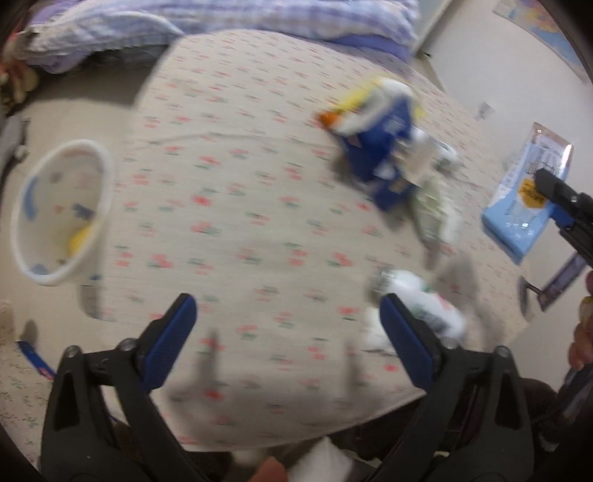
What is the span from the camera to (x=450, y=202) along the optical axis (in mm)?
193

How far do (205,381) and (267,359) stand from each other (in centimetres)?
5.1

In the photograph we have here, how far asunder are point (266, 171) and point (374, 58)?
399mm

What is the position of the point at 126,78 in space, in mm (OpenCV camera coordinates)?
(-674, -650, 600)

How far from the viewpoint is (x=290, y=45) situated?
12.00 inches

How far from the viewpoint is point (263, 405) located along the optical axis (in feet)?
0.45

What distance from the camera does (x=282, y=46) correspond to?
297 millimetres

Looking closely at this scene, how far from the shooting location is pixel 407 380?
16.4 cm

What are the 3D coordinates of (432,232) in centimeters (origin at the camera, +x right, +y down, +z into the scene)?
(15.0, -0.2, 20.3)

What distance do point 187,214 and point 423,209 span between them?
227 mm

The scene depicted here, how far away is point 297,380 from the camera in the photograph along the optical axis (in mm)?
150

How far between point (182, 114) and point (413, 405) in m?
0.41

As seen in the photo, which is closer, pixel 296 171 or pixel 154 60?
pixel 296 171

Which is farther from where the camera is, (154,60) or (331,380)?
(154,60)

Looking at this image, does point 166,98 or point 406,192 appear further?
point 166,98

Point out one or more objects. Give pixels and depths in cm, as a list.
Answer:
- dark blue cardboard box [381,156]: 19.3 cm
- round table [240,208]: 18.7 cm

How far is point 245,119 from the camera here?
0.22 metres

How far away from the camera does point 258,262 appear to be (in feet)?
0.58
